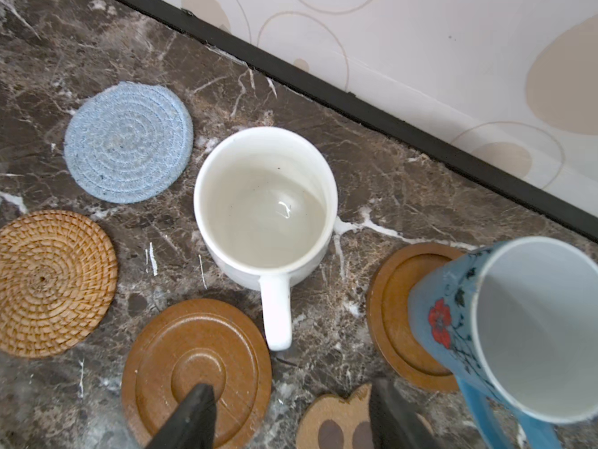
The tan round rattan coaster near 44,283 sideways from the fingers: how far in metres? Leave out the unit. Count right as positive.

-0.19

Please report the distance between the fingertips and the wooden disc near 201,341. [metres] Leave out the unit.

0.16

Compared with the jaws, is the light blue mug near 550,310 on the left or the right?

right

How far forward, along the gripper's axis, is the light blue mug from the tips of the jaws in metres? Leave out the unit.

0.07

how much further does the gripper need to advance to be level with the tan round rattan coaster near 44,283
[metres] Leave out the unit.

0.13

